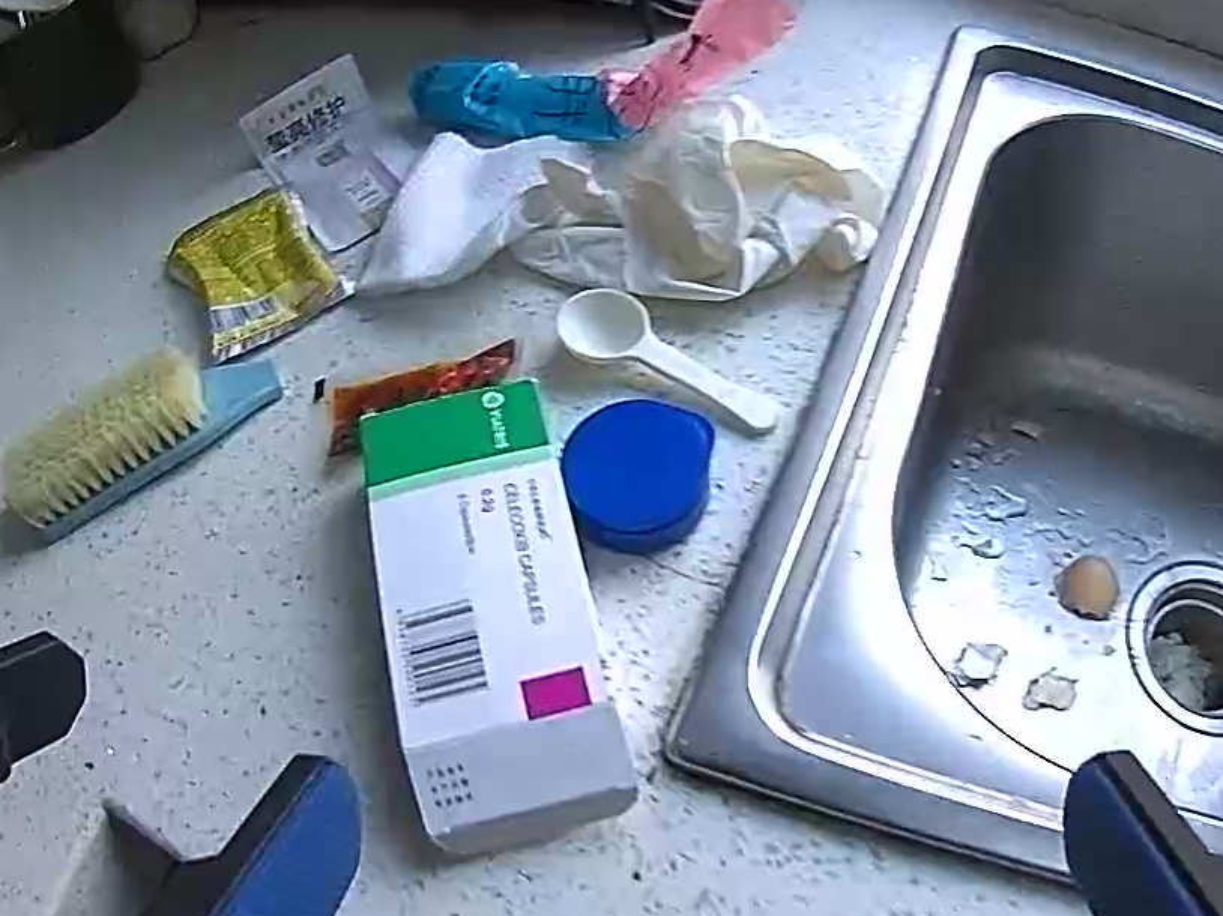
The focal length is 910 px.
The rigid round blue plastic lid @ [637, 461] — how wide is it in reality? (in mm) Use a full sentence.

The rigid round blue plastic lid @ [637, 461] has a width of 42 mm.

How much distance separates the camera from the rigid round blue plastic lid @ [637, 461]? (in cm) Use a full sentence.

The camera sees the rigid round blue plastic lid @ [637, 461] at a depth of 25.9 cm.

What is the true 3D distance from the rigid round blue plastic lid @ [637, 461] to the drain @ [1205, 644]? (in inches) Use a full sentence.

A string stretched from the rigid round blue plastic lid @ [637, 461] to the drain @ [1205, 644] would measure 14.9 in.

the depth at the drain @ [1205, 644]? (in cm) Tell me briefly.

The camera is separated from the drain @ [1205, 644] by 46.6 cm.

